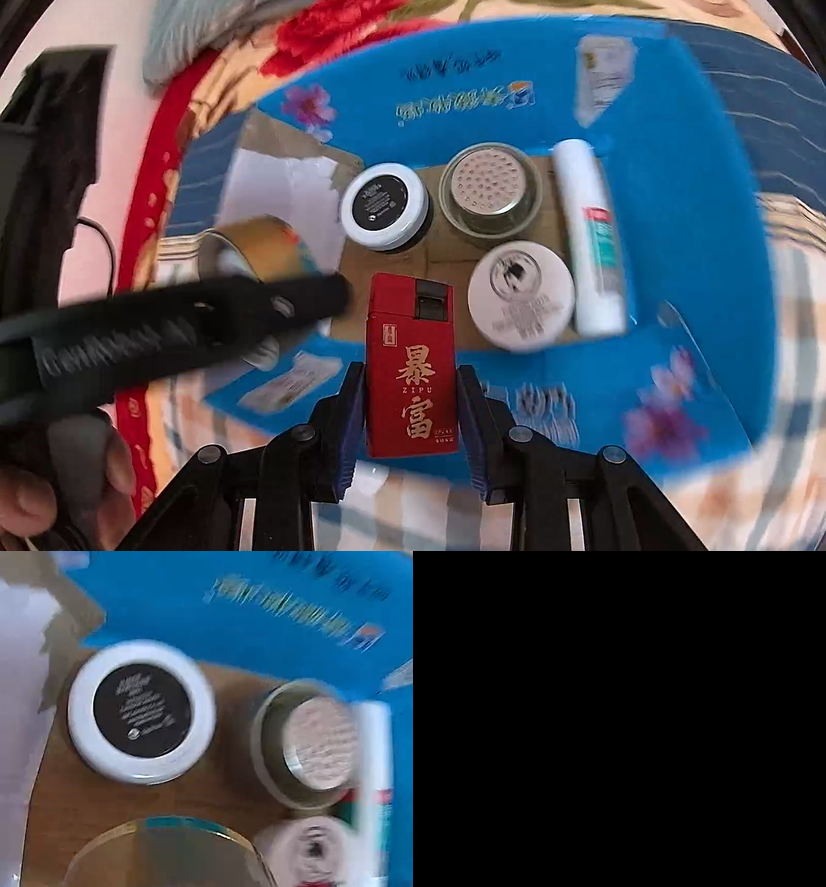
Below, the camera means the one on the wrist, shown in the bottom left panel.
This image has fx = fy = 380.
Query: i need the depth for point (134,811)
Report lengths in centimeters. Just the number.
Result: 19.7
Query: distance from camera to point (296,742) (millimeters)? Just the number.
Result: 180
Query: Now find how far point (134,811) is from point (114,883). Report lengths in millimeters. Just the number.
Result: 124
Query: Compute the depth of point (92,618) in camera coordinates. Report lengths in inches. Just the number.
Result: 7.4
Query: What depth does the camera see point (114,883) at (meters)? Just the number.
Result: 0.075
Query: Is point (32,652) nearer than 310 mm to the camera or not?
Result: Yep.
